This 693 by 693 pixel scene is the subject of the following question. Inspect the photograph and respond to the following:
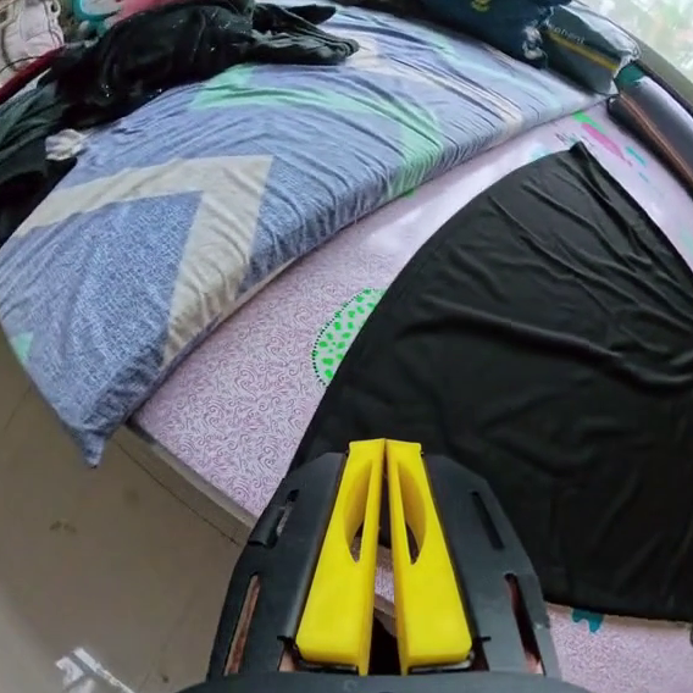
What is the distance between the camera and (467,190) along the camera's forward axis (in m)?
0.551

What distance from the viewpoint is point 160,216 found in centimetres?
34.2

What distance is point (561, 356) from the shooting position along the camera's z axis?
39.4cm

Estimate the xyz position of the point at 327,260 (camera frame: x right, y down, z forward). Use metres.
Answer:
(-0.024, -0.106, 0.427)

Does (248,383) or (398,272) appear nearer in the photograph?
(248,383)

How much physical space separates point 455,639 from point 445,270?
1.441 feet

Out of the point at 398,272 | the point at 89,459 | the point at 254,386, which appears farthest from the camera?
the point at 398,272

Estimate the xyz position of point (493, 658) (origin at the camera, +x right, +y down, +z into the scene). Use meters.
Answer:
(0.027, 0.057, 0.042)

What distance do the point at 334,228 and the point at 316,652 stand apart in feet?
1.358

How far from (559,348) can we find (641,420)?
145mm

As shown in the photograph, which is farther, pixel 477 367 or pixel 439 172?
pixel 439 172

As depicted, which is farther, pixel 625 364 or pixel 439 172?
pixel 439 172

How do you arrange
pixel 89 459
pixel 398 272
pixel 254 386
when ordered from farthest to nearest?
pixel 398 272
pixel 254 386
pixel 89 459

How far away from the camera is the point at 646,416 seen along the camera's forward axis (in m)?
0.330

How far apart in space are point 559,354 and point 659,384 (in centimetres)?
17.7

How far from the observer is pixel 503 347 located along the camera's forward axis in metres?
0.392

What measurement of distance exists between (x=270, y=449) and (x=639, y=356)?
0.526 m

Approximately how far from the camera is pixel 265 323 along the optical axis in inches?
14.64

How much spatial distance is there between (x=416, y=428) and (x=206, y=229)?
0.295 m

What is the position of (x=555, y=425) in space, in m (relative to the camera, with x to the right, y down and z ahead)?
(0.234, 0.077, 0.331)

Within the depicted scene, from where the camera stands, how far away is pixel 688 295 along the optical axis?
50.6 centimetres

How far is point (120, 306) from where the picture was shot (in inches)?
11.38

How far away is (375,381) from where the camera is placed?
1.159 feet
